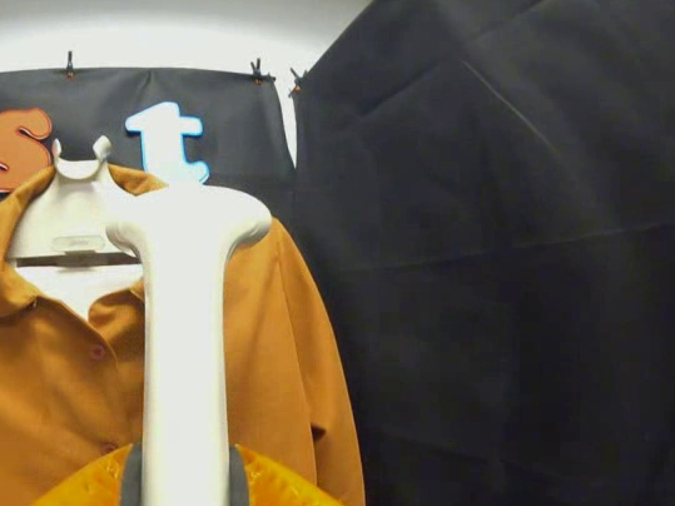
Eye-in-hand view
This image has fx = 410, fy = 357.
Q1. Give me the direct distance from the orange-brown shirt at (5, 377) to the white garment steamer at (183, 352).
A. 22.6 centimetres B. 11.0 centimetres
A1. A.

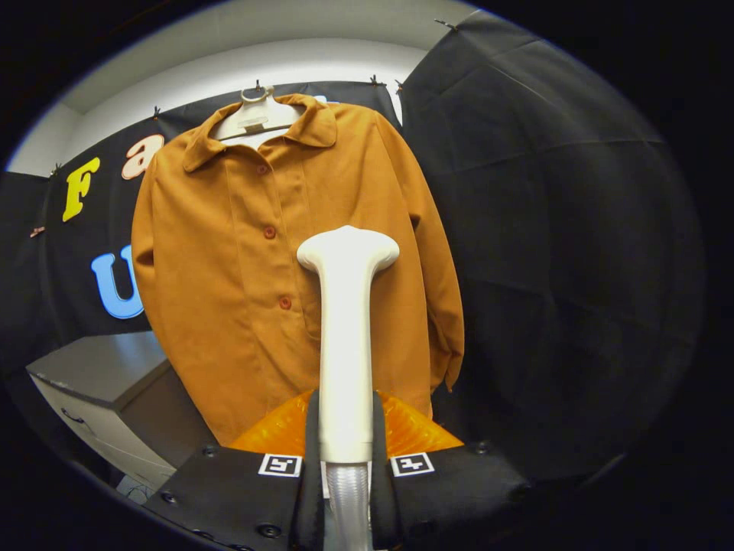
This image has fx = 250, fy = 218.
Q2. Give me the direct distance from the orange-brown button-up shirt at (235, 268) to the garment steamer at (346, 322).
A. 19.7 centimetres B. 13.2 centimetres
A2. A.

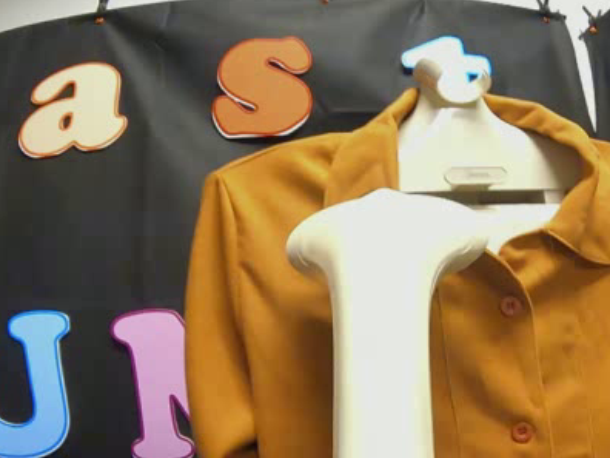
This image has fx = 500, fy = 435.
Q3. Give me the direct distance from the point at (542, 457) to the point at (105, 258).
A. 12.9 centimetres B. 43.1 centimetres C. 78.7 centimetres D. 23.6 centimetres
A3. C.

